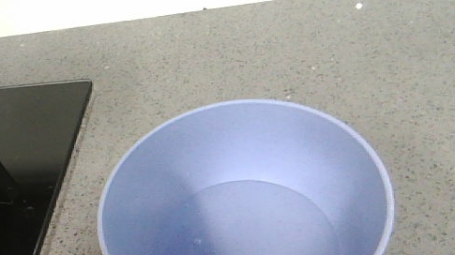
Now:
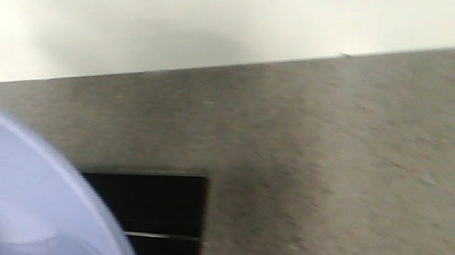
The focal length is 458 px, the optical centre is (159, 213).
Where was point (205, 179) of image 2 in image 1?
[90, 82]
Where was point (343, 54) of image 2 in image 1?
[201, 10]
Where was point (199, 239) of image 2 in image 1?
[76, 123]
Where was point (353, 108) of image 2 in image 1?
[207, 35]
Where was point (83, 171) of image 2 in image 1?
out of view
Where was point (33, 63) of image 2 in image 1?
out of view
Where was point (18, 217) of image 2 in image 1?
out of view
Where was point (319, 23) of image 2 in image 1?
out of view
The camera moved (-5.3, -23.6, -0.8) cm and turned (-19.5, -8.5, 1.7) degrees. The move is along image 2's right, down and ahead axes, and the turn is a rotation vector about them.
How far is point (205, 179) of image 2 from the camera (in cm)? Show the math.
Match in image 1: (90, 82)
Lens distortion: small
With the camera's turn undone = (90, 82) rotated by (19.5, 8.5, -1.7) degrees = (146, -108)
Parallax in y = -108 - 179 = -287 px
Pixels from centre = -108 - 213 = -321 px
Depth = (focal length * move down - pixels from centre * move ahead) / parallax = (458 * (-23.6) - (-321) * (-0.8)) / (-287) = (-10808.8 - 256.8) / (-287) = -11065.6 / (-287) = 38.6 cm
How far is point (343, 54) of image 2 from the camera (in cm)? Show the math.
Match in image 1: (201, 10)
Lens distortion: small
With the camera's turn undone = (201, 10) rotated by (19.5, 8.5, -1.7) degrees = (282, -234)
Parallax in y = -234 - 54 = -288 px
Pixels from centre = -234 - 213 = -447 px
Depth = (focal length * move down - pixels from centre * move ahead) / parallax = (458 * (-23.6) - (-447) * (-0.8)) / (-288) = (-10808.8 - 357.6) / (-288) = -11166.4 / (-288) = 38.8 cm
